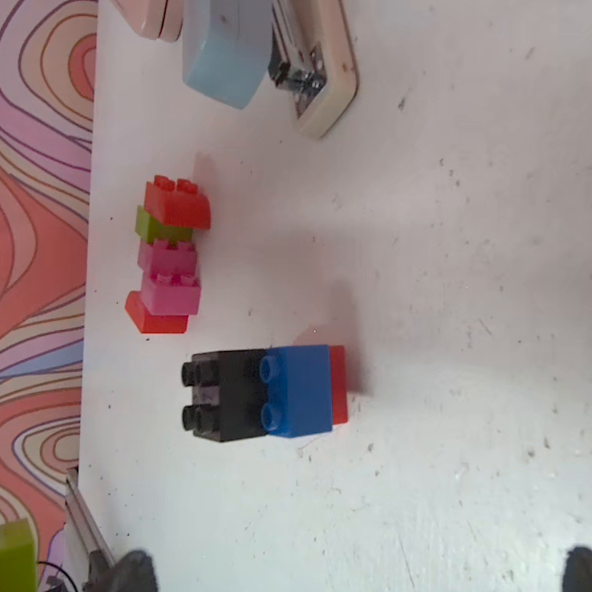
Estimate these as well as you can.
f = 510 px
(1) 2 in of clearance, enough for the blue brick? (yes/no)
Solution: Yes.
